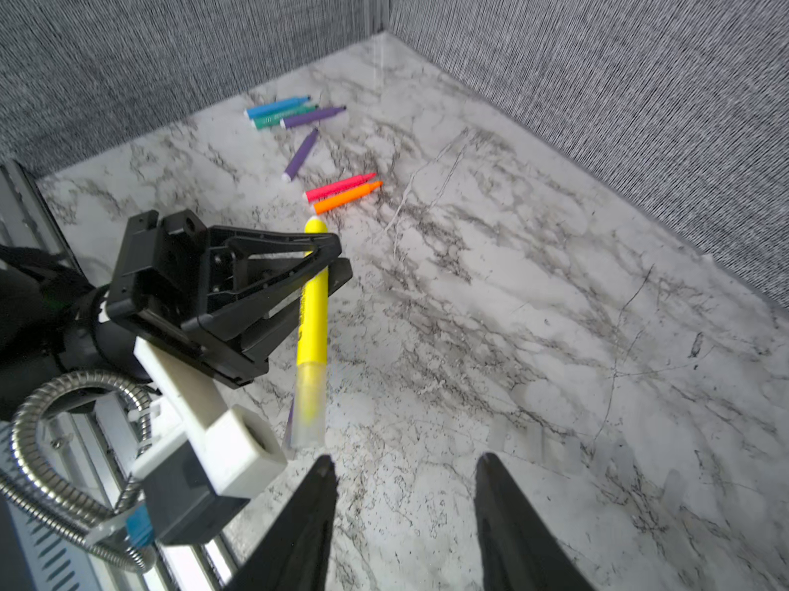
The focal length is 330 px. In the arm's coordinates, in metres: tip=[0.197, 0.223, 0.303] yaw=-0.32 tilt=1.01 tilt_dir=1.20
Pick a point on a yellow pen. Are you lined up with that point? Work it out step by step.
Yellow pen: at (313, 312)
Where the gripper would land if it went straight down: (388, 496)
Error right in the image ≈ -0.050 m
Error up in the image ≈ 0.079 m
Image right, in the arm's axes = (cos(yaw), sin(yaw)) = (cos(-0.32), sin(-0.32)) = (0.949, -0.315)
Image up, in the arm's axes = (-sin(yaw), cos(yaw)) = (0.315, 0.949)
Move = error right * image right + error up * image up = -0.050 * (0.949, -0.315) + 0.079 * (0.315, 0.949) = (-0.023, 0.091) m
Goal = tip + move = (0.197, 0.223) + (-0.023, 0.091) = (0.174, 0.314) m
Length of the move = sqrt((-0.023)^2 + 0.091^2) = 0.094 m
Lined up (within 0.02 m)? 0.094 >= 0.02, so no
